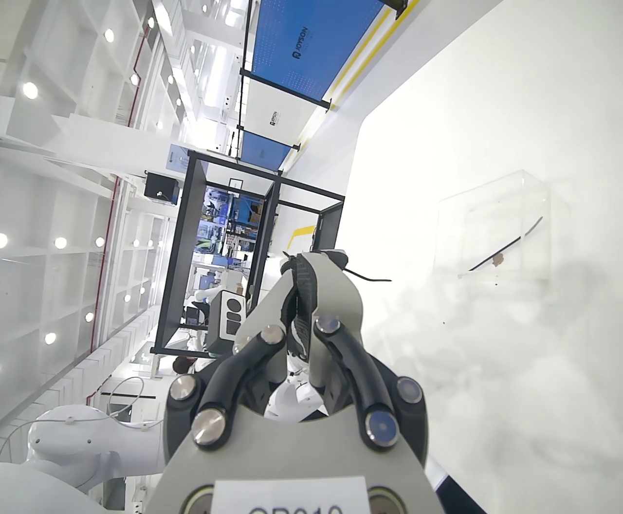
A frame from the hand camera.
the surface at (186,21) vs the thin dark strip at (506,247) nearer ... the thin dark strip at (506,247)
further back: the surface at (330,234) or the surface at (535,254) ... the surface at (330,234)
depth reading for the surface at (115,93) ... 302.2 cm
